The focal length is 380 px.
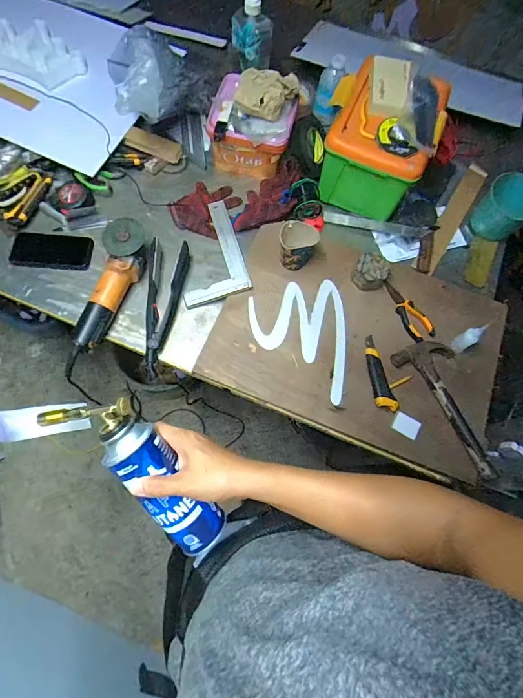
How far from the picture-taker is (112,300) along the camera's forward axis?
0.781 meters

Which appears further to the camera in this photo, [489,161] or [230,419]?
[230,419]

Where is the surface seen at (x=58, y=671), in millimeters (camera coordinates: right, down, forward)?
(-572, 909, 1075)

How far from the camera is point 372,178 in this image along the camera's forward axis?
0.801m

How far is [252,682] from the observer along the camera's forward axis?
0.988ft

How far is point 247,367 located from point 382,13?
1783 mm

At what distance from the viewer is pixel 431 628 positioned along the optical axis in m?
0.253

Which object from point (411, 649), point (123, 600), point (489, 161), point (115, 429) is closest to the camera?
point (411, 649)

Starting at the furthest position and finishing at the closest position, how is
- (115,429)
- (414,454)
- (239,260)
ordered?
(239,260)
(414,454)
(115,429)

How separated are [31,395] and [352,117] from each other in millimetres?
1464

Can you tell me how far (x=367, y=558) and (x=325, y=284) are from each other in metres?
0.568

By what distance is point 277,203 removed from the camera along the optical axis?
0.887m

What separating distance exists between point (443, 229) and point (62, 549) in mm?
1510

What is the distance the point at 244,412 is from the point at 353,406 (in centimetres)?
77.0

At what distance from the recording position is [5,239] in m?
0.847

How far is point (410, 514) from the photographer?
0.407 meters

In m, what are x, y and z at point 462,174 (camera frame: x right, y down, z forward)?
(0.555, -0.482, 1.053)

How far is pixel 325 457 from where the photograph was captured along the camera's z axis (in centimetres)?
141.7

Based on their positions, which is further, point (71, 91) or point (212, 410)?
point (212, 410)

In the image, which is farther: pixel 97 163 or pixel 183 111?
pixel 183 111

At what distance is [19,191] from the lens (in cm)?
84.1

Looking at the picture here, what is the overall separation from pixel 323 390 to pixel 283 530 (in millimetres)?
315

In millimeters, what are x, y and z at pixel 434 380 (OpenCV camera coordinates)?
(357, 66, 786)
